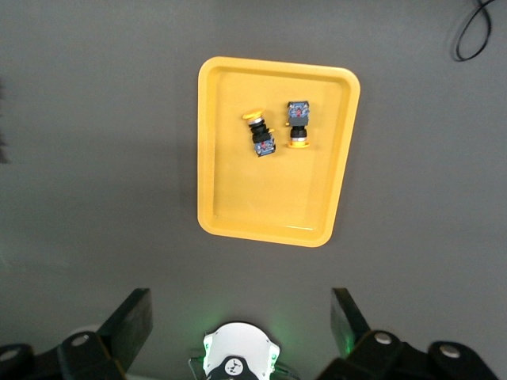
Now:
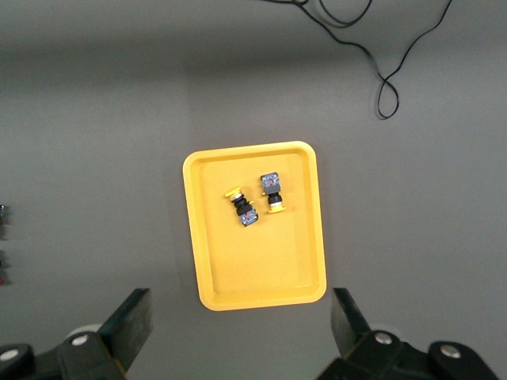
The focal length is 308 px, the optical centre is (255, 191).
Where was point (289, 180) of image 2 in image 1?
[320, 114]
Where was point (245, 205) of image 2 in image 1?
[263, 133]
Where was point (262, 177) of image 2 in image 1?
[290, 104]
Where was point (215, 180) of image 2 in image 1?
[235, 95]
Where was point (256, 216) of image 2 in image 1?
[273, 147]
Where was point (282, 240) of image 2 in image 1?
[296, 178]
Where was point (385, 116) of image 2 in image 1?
[462, 58]
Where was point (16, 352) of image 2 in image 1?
on the gripper
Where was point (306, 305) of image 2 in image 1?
[306, 248]
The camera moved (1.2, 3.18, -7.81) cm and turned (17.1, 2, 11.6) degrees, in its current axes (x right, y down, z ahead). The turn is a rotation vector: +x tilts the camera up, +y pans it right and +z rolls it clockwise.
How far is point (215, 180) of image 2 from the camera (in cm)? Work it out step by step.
Same point in image 1: (235, 95)
Lens distortion: small
Without the rotation = (235, 95) rotated by (-17.1, -2, -11.6) degrees = (216, 196)
Disparity in y = 196 - 180 = 16 px
Pixels from centre = 196 - 191 = 5 px
Depth = (focal length * move down - pixels from centre * move ahead) / disparity = (308 * 3.18 - 5 * (-7.81)) / 16 = (979.44 - (-39.05)) / 16 = 1018.49 / 16 = 63.7 cm
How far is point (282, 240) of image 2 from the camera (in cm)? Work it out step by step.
Same point in image 1: (296, 178)
Lens distortion: small
Without the rotation = (296, 178) rotated by (-17.1, -2, -11.6) degrees = (292, 264)
Disparity in y = 264 - 240 = 24 px
Pixels from centre = 264 - 191 = 73 px
Depth = (focal length * move down - pixels from centre * move ahead) / disparity = (308 * 3.18 - 73 * (-7.81)) / 24 = (979.44 - (-570.13)) / 24 = 1549.57 / 24 = 64.6 cm
